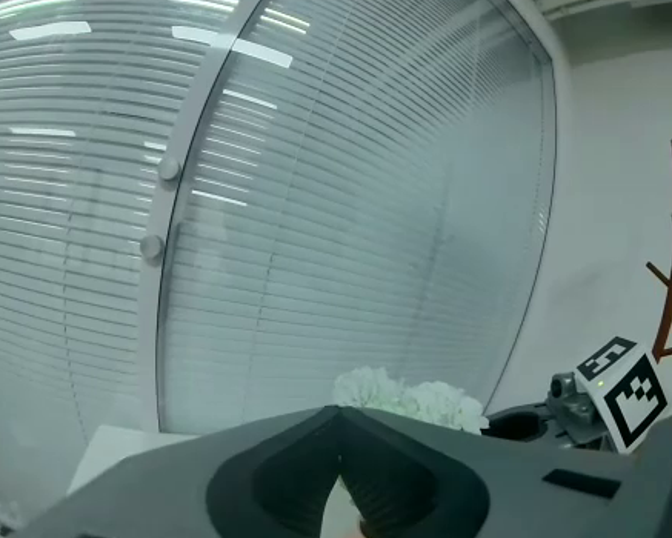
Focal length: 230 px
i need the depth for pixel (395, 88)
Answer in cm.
That's 41.9 cm.
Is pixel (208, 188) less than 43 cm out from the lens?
Yep
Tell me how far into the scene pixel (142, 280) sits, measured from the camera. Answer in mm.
277 mm.
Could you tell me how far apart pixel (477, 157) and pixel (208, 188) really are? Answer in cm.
About 62.8 cm, straight-line.
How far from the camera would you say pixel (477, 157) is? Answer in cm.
Around 53.8 cm.
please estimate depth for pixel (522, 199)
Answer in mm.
Approximately 649 mm.
